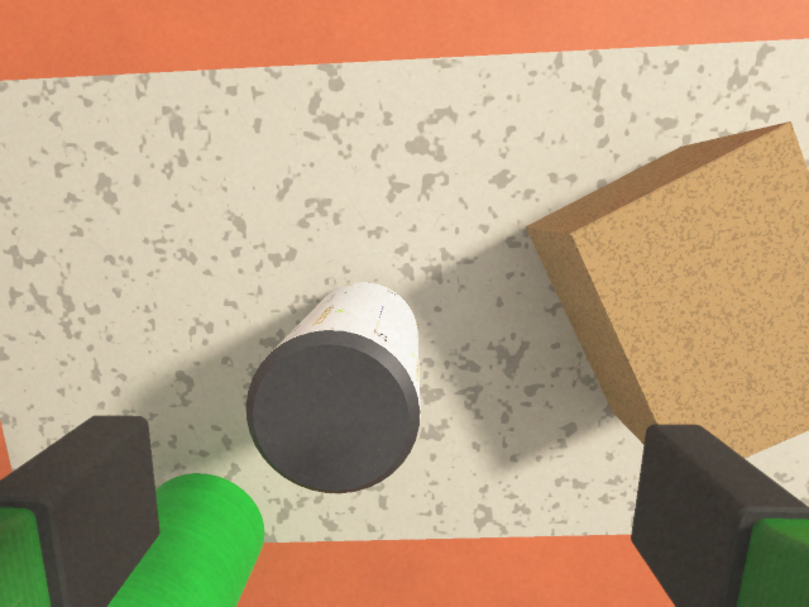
Measure the sideways offset of the surface at (153, 269) from the jaws.
152 mm left
Say whether the arm needs to shift left or right to align with the box near (694, 287).
right
the mug near (197, 546) relative to the jaws, all three axes please
112 mm left; 133 mm down; 141 mm forward
